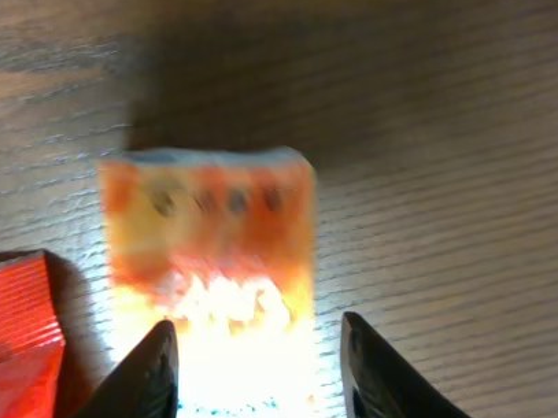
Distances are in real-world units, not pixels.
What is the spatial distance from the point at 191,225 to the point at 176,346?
0.088 feet

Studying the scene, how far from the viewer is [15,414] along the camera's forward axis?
109mm

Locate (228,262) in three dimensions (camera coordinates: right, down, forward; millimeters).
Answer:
(-12, 13, 106)

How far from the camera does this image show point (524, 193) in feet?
0.47

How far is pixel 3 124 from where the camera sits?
11.7 cm

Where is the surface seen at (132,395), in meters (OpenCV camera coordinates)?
(-0.021, 0.026, 0.062)

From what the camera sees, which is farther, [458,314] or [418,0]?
[458,314]

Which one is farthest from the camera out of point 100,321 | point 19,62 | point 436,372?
point 436,372

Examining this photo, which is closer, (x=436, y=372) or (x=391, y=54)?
(x=391, y=54)

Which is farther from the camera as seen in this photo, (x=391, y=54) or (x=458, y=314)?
(x=458, y=314)

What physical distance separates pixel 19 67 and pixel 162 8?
0.136ft

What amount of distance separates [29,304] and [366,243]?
100 mm

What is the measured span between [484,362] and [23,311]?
14.9cm

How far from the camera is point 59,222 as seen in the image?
127mm

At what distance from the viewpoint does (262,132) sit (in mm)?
127

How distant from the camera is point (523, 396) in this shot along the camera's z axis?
0.17 metres

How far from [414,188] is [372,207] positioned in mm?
14

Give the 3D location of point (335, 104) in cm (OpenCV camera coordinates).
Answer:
(1.6, -3.0, 12.7)

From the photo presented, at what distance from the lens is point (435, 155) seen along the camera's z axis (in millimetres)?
135

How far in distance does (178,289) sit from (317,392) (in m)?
0.07

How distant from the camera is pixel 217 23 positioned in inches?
4.59

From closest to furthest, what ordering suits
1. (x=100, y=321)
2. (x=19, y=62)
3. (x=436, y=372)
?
1. (x=19, y=62)
2. (x=100, y=321)
3. (x=436, y=372)

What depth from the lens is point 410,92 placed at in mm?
129
